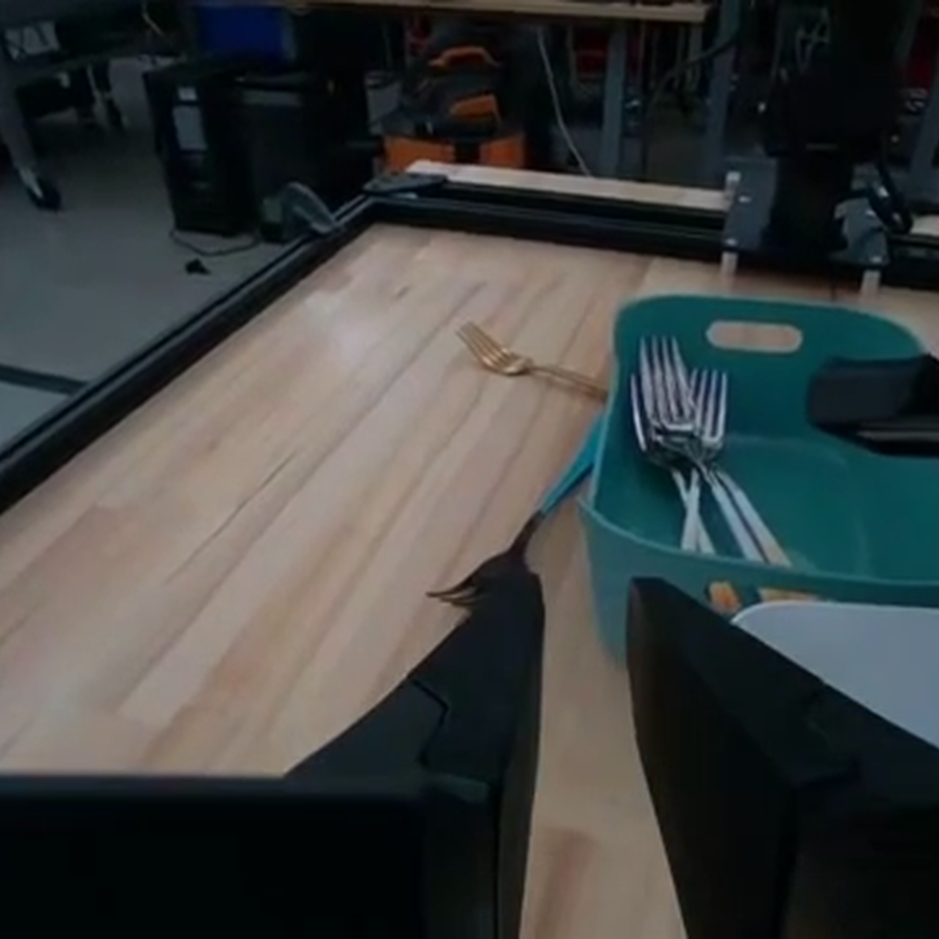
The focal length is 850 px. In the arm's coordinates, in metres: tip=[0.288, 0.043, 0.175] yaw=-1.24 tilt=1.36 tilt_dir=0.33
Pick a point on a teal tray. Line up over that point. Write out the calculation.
Teal tray: at (825, 496)
Spot straight below the gripper: below the picture
Gap right in the picture ≈ 0.148 m
Gap up in the picture ≈ 0.276 m
Picture right, in the arm's axes = (cos(yaw), sin(yaw)) = (cos(-1.24), sin(-1.24)) = (0.325, -0.946)
Picture up, in the arm's axes = (-sin(yaw), cos(yaw)) = (0.946, 0.325)
Move = gap right × picture right + gap up × picture up = 0.148 × (0.325, -0.946) + 0.276 × (0.946, 0.325) = (0.309, -0.050) m
Target = tip + move = (0.288, 0.043) + (0.309, -0.050) = (0.597, -0.007) m
Length of the move = √(0.309² + (-0.050)²) = 0.313 m
Lined up already (within 0.02 m)? 0.313 ≥ 0.02, so no
